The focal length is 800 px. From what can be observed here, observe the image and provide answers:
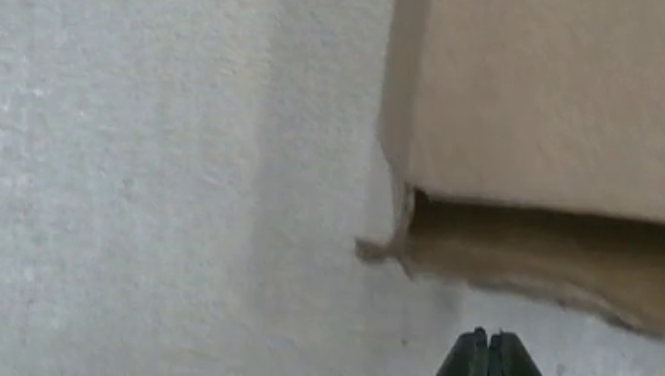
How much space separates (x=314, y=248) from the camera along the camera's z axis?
0.546ft

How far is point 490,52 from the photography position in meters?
0.099

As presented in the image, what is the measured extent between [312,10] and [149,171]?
4.4 cm

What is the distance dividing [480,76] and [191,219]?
8.3cm

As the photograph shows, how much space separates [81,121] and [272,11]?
0.041 meters

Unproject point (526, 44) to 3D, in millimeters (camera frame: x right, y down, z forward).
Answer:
(25, -18, 99)

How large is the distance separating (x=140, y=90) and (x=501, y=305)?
0.276 feet

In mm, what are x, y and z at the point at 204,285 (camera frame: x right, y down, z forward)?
(-25, 19, 168)

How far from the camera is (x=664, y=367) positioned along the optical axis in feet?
0.558

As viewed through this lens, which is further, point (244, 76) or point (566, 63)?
point (244, 76)

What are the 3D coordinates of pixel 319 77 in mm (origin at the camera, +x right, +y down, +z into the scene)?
(-2, -22, 161)

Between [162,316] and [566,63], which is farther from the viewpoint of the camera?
[162,316]

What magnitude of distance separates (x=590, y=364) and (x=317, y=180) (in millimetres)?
72

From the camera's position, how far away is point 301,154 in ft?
0.536

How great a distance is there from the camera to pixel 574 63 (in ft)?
0.324

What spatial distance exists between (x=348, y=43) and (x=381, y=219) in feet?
0.118

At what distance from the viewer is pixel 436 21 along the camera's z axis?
0.099 metres

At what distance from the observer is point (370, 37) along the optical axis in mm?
159

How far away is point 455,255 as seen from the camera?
0.117 meters

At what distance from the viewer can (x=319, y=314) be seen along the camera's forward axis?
0.169 m

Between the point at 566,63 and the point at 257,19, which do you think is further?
the point at 257,19
